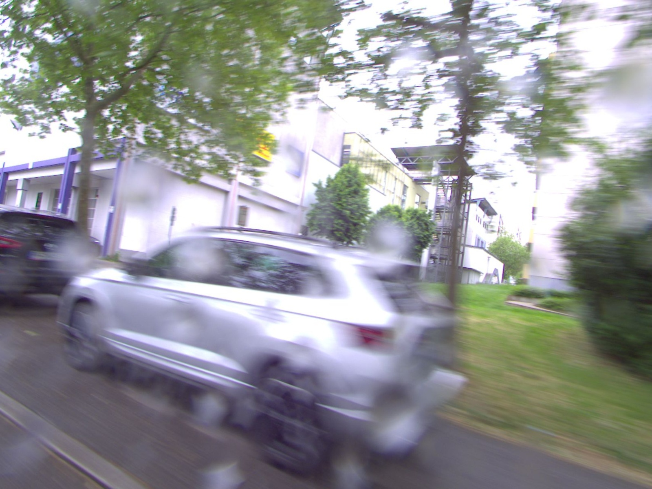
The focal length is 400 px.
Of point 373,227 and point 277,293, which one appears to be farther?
point 373,227

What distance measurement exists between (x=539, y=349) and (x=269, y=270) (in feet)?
26.7

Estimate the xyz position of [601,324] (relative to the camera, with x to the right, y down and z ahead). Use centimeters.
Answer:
(596, 167, 867)

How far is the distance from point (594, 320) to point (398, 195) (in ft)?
142

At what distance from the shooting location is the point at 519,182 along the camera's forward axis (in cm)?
985

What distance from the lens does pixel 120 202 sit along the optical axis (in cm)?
1963

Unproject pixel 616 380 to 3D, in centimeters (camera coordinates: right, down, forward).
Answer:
(514, 231, 707)

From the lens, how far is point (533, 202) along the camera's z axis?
3040 centimetres

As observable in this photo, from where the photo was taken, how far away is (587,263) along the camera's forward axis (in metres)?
8.68

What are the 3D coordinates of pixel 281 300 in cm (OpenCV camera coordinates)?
(-33, 40, 296)

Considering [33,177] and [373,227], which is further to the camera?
[373,227]

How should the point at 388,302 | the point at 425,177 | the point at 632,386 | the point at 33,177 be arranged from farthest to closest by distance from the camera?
the point at 33,177 → the point at 425,177 → the point at 632,386 → the point at 388,302

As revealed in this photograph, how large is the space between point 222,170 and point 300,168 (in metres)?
17.3

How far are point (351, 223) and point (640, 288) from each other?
2250 centimetres

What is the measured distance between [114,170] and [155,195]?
227cm

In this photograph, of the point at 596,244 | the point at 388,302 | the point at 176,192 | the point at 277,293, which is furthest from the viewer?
the point at 176,192

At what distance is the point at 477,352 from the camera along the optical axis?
25.0ft

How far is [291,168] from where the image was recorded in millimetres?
30329

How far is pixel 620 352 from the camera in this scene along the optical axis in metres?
8.72

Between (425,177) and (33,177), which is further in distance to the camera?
(33,177)

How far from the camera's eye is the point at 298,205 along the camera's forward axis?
3174 centimetres

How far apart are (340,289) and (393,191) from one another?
4852 cm

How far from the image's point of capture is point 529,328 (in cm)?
1166
